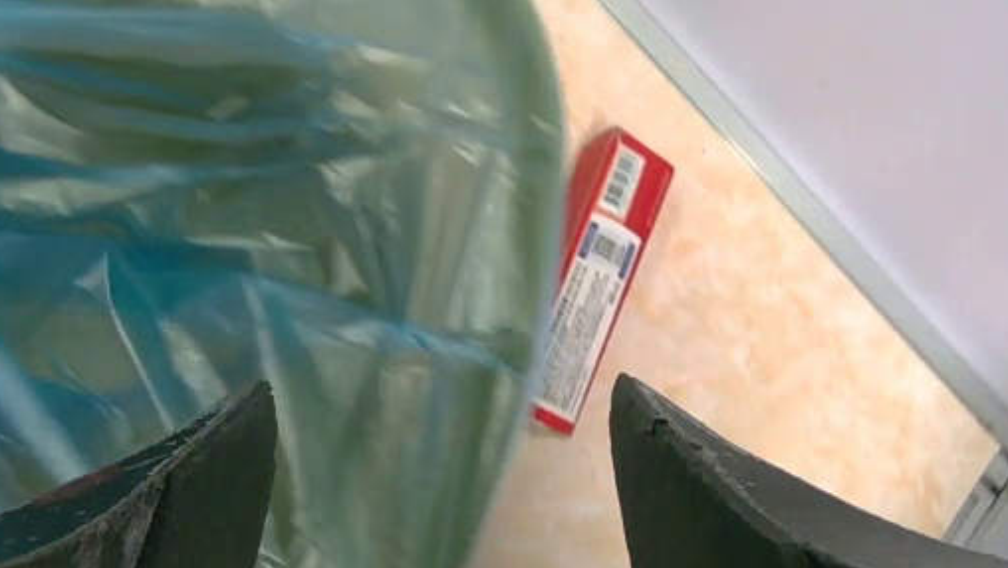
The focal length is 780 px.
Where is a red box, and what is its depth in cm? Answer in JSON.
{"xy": [620, 179], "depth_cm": 47.0}
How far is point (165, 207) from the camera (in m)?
0.195
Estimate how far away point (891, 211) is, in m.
0.538
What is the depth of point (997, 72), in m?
0.414
